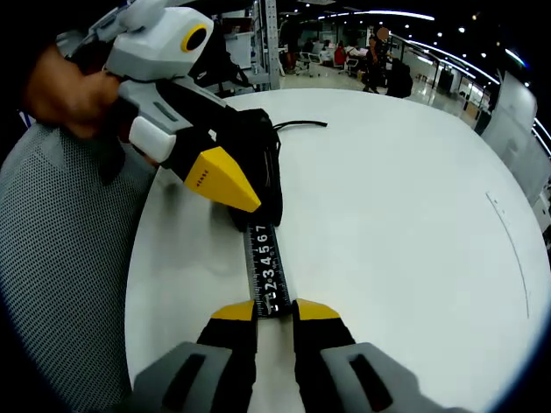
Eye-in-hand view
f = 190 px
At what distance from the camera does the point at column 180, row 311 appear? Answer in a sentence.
The distance from the camera to the point at column 180, row 311 is 117 millimeters.
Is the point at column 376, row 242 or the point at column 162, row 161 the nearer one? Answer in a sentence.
Of the point at column 376, row 242 and the point at column 162, row 161, nearest the camera position is the point at column 162, row 161.
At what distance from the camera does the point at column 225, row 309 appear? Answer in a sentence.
The point at column 225, row 309 has a depth from the camera of 87 millimeters.
